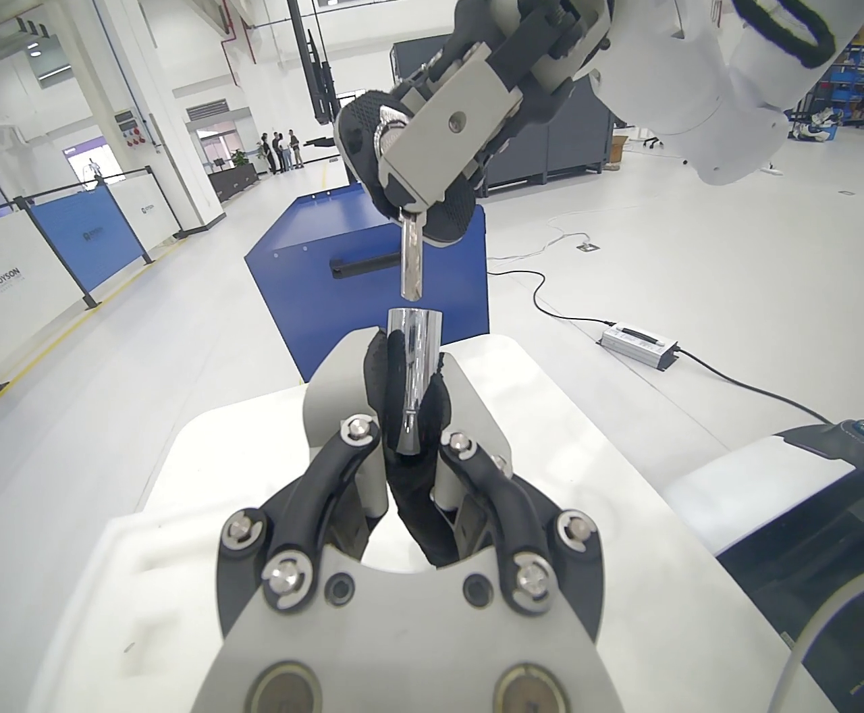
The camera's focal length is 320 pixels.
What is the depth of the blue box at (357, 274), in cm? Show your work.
True span ≈ 40.2 cm
Endpoints: (264, 299), (485, 241)
Span in the image = √((485 − 264)² + (299 − 241)²) = 228 px
Depth = focal length × true span ÷ span in the image = 320 × 40.2 ÷ 228 = 56.4 cm
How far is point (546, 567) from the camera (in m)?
0.06
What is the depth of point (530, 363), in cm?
51.8
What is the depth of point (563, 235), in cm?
265.0
